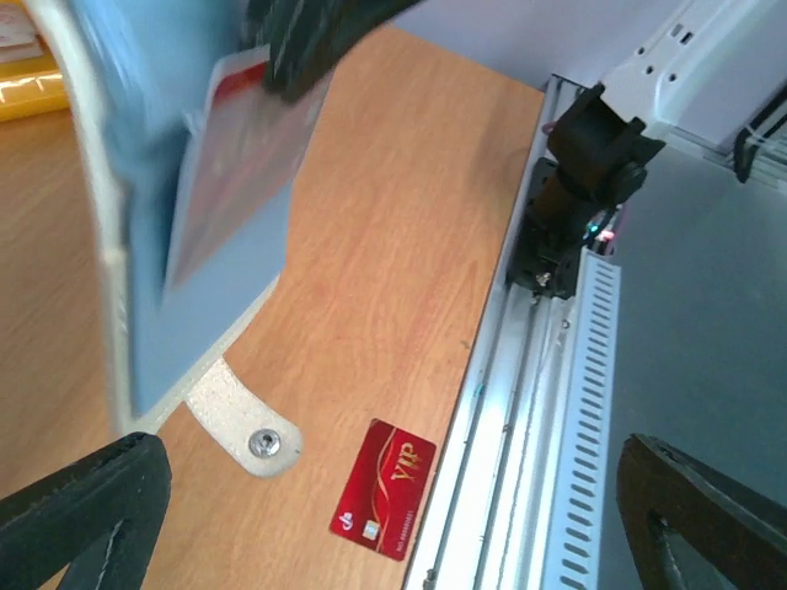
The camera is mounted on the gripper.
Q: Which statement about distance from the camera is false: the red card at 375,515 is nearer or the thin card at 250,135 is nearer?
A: the red card is nearer
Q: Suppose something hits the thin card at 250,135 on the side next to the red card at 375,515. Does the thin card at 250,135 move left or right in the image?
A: left
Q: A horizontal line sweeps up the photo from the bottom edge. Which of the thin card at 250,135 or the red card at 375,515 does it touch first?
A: the red card
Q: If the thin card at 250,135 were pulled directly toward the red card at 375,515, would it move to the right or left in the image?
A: right
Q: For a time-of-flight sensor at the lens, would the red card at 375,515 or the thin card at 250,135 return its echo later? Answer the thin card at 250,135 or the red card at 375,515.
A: the red card
